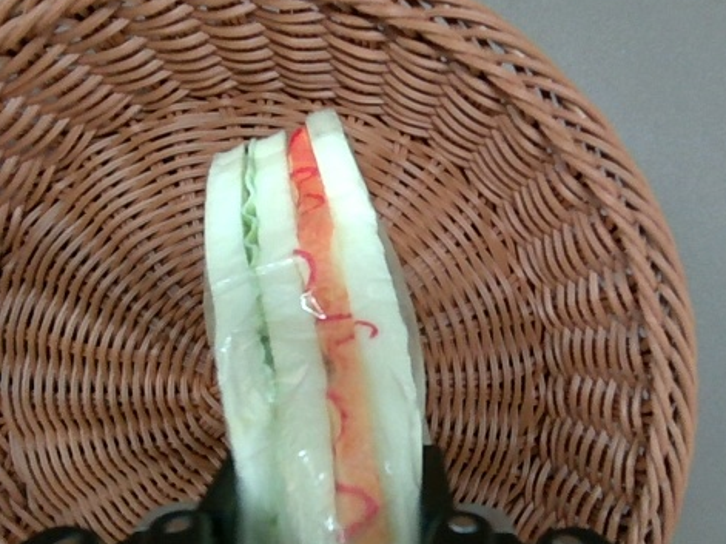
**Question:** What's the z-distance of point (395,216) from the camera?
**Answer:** The depth is 22.6 centimeters.

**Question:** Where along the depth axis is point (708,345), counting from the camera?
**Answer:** Looks like 24.4 centimeters.

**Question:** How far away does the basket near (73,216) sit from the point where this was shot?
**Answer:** 23.0 centimeters from the camera.

